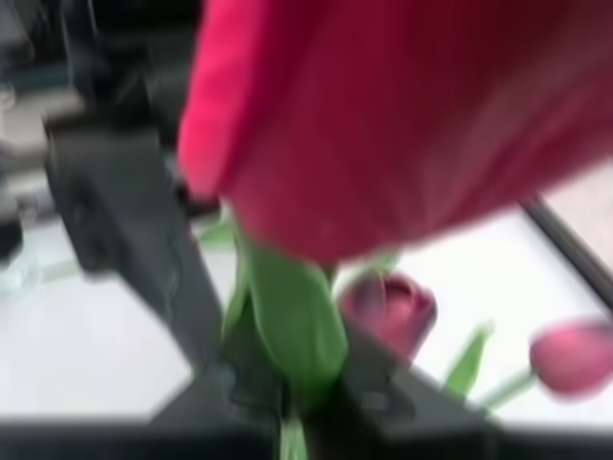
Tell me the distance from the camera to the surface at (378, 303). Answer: Roughly 0.200 metres.
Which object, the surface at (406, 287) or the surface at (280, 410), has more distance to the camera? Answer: The surface at (406, 287).
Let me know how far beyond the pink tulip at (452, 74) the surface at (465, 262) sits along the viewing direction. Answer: Roughly 0.572 metres.
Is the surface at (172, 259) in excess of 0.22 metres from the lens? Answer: No.
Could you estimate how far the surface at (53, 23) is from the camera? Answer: Roughly 2.516 metres.
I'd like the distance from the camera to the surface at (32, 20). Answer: Roughly 2.458 metres.
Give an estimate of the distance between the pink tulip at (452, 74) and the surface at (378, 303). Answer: Roughly 0.149 metres.
